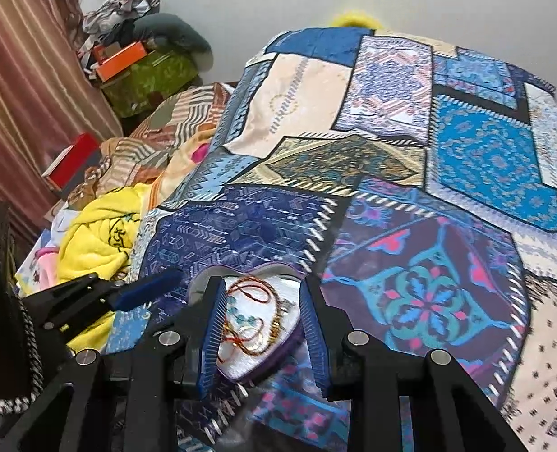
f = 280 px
[INFO] shallower of point (111, 70) and point (232, 164): Point (232, 164)
[INFO] point (242, 223) camera depth: 28.1 cm
[INFO] extra depth of point (481, 166) over point (254, 422): 16.9 cm
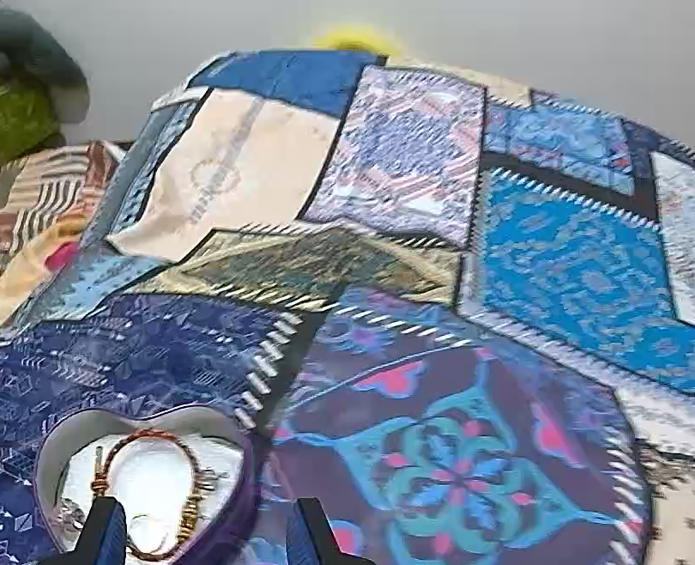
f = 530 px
[INFO] shallower of point (148, 293) and point (349, 109): Point (148, 293)
[INFO] point (323, 473) camera depth: 23.1 cm
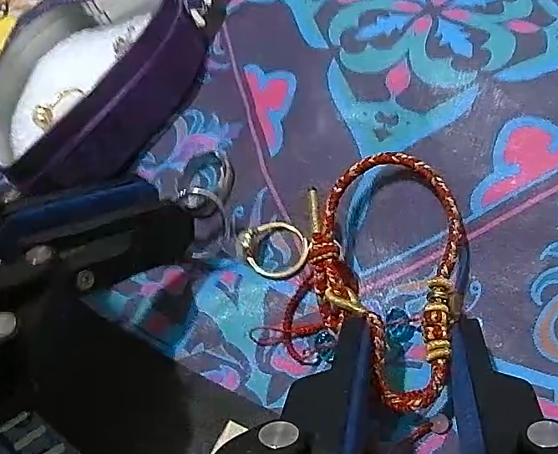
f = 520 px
[INFO] shallower of point (541, 388) and point (261, 210): Point (541, 388)
[INFO] point (458, 221) camera depth: 13.1 cm
